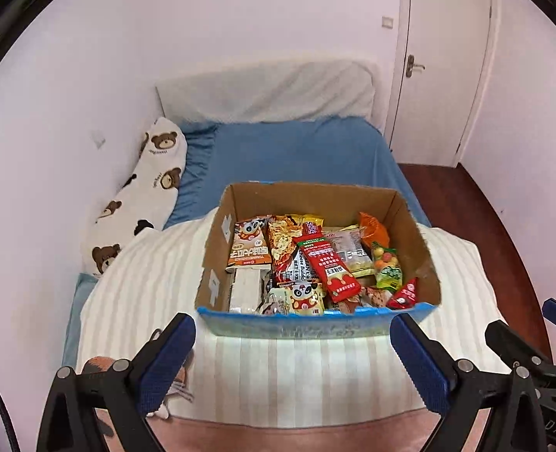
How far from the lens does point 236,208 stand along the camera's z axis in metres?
0.491

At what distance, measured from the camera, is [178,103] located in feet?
5.011

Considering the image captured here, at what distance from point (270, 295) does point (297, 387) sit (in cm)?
15.5

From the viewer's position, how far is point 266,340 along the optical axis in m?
0.353

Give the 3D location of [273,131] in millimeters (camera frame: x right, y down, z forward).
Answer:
(-32, -611, 1469)

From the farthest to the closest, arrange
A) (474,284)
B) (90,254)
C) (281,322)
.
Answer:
(90,254) > (474,284) > (281,322)

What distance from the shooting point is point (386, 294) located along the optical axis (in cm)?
35.3

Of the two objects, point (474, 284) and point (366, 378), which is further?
point (474, 284)

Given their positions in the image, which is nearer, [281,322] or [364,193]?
[281,322]

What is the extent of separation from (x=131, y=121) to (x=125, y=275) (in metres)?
1.255

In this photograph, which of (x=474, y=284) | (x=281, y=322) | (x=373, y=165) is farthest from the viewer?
(x=373, y=165)

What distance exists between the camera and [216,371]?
0.325 metres

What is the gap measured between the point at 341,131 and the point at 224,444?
5.218ft

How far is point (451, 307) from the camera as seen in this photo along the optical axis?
397 millimetres

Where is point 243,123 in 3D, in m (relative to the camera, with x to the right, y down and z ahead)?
(-0.252, -0.735, 1.583)

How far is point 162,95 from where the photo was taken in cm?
147.5

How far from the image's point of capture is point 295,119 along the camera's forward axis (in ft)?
5.191

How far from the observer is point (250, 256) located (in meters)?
0.442

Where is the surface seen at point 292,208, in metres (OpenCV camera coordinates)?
(0.030, -0.036, 0.488)

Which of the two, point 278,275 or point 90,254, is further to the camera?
point 90,254

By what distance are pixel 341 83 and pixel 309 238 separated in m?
1.457

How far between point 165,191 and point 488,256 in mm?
2224

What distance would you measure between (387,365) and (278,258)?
267 mm
